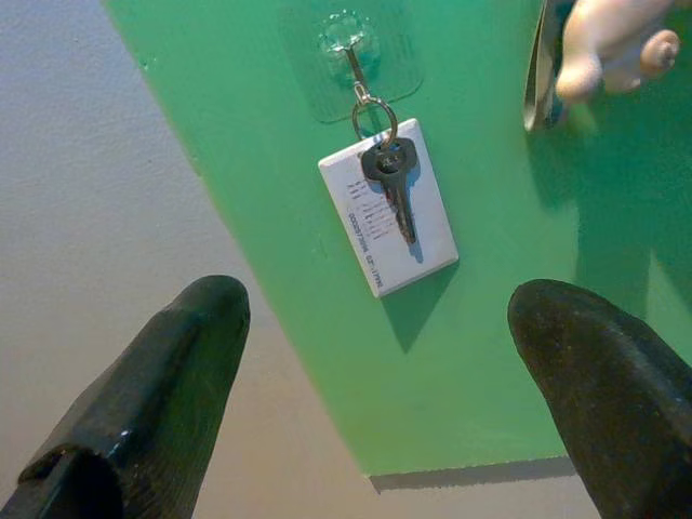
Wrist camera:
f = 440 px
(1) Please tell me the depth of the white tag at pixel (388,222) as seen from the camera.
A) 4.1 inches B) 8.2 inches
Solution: B
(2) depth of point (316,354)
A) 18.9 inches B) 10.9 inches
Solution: B
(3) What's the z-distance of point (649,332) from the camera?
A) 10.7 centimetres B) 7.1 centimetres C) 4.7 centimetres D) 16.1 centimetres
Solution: B
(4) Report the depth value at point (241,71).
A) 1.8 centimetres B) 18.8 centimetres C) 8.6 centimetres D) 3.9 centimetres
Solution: B
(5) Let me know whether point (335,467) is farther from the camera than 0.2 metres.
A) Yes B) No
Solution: A
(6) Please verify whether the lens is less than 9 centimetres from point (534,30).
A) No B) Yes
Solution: A
